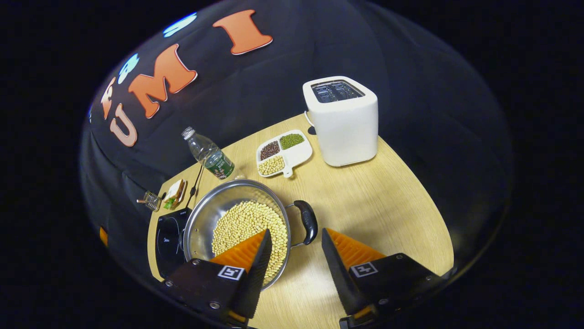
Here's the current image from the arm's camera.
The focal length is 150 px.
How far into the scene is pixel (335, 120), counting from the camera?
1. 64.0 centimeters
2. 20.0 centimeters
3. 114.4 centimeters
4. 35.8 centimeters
2.
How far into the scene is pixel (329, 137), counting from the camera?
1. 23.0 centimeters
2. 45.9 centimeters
1.
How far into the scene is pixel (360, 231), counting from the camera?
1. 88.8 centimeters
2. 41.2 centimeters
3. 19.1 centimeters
3.
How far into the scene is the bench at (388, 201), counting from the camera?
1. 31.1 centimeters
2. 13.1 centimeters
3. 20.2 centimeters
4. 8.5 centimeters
3.
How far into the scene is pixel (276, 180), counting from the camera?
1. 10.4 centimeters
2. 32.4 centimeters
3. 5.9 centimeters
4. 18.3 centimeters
2.
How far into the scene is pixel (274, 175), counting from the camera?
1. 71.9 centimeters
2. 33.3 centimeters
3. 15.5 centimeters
2.
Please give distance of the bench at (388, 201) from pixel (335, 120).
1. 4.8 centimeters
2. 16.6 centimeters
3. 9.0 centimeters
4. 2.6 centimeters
2.
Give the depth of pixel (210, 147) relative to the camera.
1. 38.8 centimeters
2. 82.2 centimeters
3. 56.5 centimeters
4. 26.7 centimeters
4.
